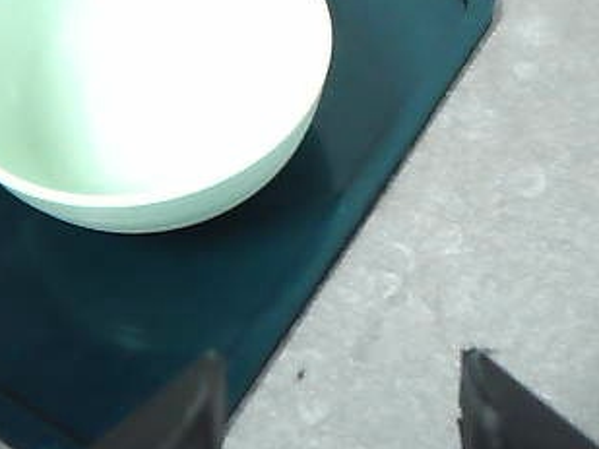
The tray seen at <361, 80> lies at roughly 0.363 m from the camera.
The camera is separated from the bowl seen at <132, 66> by 0.350 m.
The distance between the lens and point <541, 448> is 0.095 m.
Of point <446, 419> and point <190, 8>, the one in front from the camera's view is point <446, 419>.
